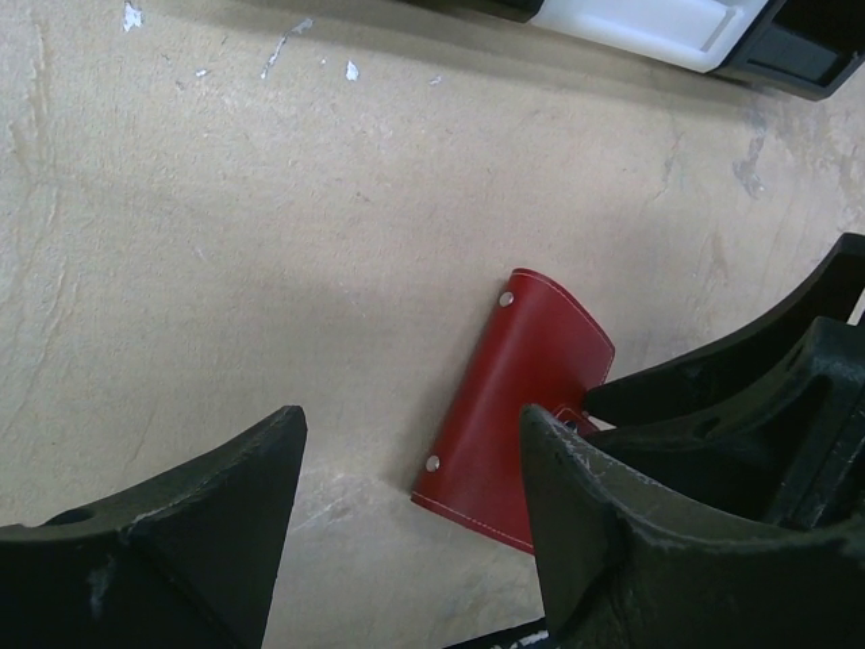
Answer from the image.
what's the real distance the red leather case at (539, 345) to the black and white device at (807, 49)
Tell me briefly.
That's roughly 24.5 cm.

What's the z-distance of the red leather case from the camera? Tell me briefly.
It's roughly 21.8 cm from the lens.

